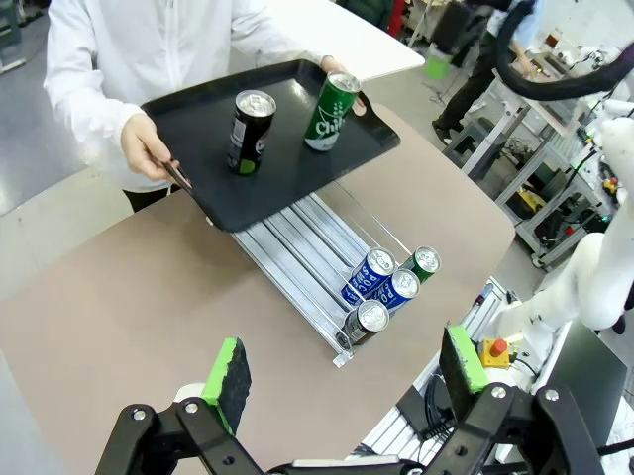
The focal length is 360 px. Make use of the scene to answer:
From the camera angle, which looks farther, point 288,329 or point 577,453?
point 288,329

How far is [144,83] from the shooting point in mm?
598

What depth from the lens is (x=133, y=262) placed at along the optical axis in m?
0.59

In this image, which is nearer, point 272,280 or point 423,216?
point 272,280

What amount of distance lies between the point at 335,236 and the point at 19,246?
1.56 meters

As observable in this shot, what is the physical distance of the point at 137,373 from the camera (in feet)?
1.65

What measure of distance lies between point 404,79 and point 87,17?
309.1cm

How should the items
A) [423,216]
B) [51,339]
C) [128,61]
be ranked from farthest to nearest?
1. [423,216]
2. [128,61]
3. [51,339]

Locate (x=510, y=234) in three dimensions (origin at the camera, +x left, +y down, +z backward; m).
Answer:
(-0.565, -0.023, -0.939)

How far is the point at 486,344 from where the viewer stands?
82.5 cm

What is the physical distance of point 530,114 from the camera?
3369 millimetres

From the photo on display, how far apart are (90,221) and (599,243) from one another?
6.328 feet

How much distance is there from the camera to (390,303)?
23.18 inches

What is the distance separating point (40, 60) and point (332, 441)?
325.3 centimetres

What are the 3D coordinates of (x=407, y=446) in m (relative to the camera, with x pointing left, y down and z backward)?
(-0.203, 0.457, -0.692)

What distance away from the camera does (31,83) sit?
1855 millimetres

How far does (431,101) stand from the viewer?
297.5 cm

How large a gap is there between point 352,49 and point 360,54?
0.04m

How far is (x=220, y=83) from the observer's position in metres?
0.62

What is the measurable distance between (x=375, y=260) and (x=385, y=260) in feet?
0.06

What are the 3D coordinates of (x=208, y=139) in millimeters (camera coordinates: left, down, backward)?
(185, -176, -580)

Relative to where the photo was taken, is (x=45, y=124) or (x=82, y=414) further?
(x=45, y=124)

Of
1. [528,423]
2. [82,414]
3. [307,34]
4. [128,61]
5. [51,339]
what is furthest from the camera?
[307,34]
